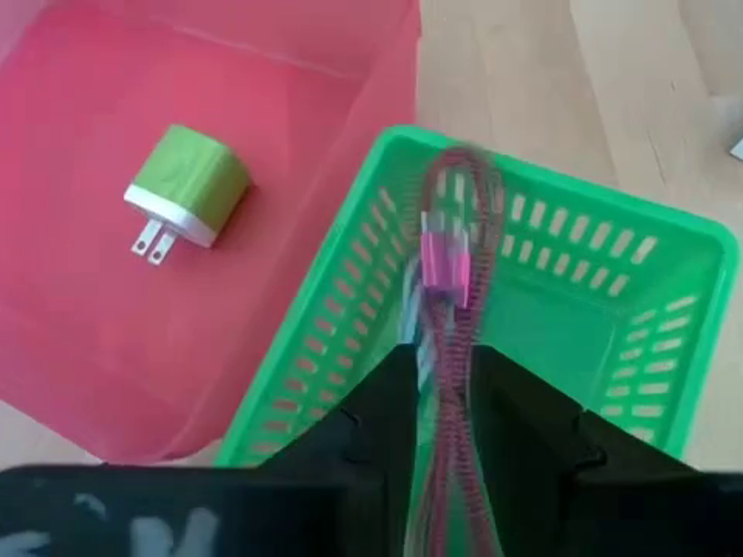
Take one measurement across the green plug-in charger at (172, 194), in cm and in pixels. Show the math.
Physical span ≈ 4.0 cm
Endpoints: (138, 173), (223, 226)
Apparent span = √((223 - 138)² + (226 - 173)²) = 100 px
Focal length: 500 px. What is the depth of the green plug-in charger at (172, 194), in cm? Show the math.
Distance from the camera = focal length · physical span / apparent span = 500 · 4.0 / 100 = 20.0 cm
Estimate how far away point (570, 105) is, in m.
0.223
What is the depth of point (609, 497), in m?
0.051
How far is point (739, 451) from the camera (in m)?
0.173
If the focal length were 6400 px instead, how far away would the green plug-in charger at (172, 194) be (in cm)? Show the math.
Distance from the camera = focal length · physical span / apparent span = 6400 · 4.0 / 100 = 256.0 cm
